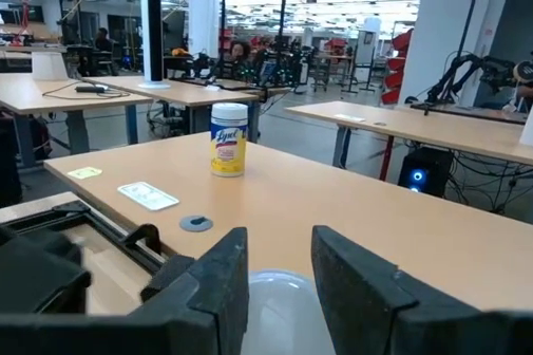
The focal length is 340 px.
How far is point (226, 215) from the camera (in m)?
0.781
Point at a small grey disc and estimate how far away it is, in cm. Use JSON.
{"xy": [194, 223], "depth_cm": 73.7}
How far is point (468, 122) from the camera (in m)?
2.083
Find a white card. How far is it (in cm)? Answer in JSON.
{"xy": [140, 191], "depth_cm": 87.8}
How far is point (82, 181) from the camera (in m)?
0.928
